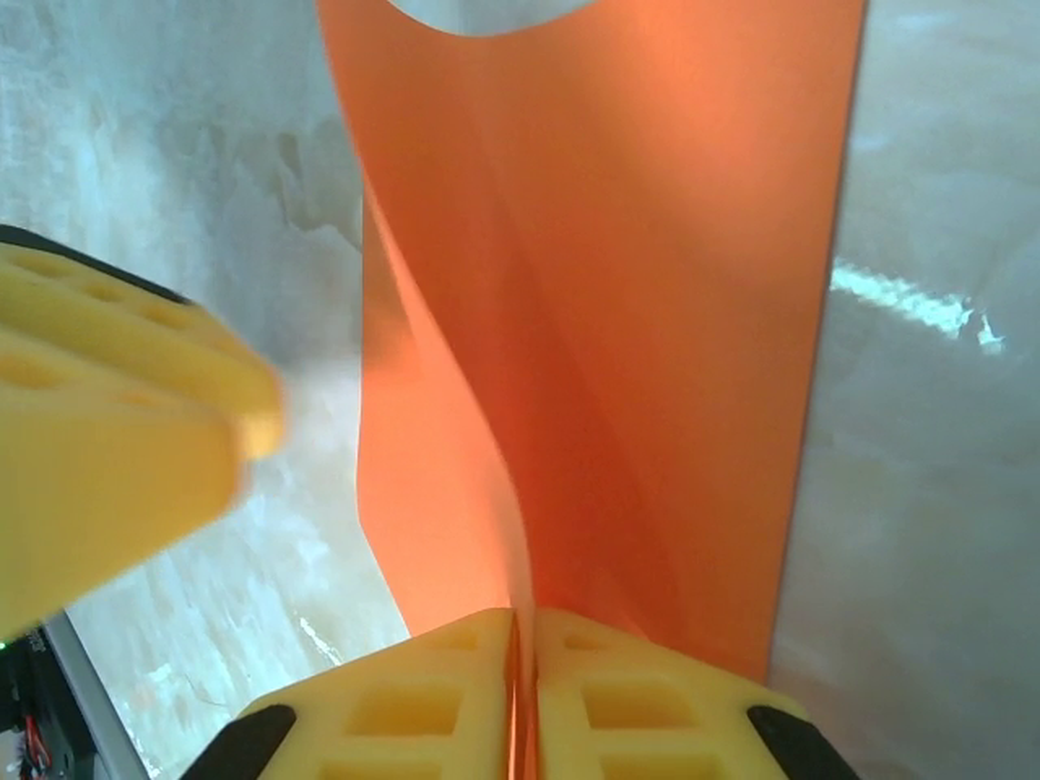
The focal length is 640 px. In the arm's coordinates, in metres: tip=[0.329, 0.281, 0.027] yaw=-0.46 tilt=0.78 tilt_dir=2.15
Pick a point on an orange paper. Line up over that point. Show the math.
Orange paper: pixel (605, 182)
Going straight down, the gripper lands at: (591, 601)
Error right in the picture: about 0.003 m
Error up in the picture: about 0.068 m
Picture right, in the arm's axes = (cos(yaw), sin(yaw)) = (cos(-0.46), sin(-0.46)) = (0.896, -0.444)
Picture up, in the arm's axes = (-sin(yaw), cos(yaw)) = (0.444, 0.896)
Move = error right * picture right + error up * picture up = 0.003 * (0.896, -0.444) + 0.068 * (0.444, 0.896) = (0.033, 0.060) m
Target = tip + move = (0.329, 0.281) + (0.033, 0.060) = (0.362, 0.341) m
Length of the move = sqrt(0.033^2 + 0.060^2) = 0.068 m
Already lined up (within 0.02 m)? 0.068 >= 0.02, so no
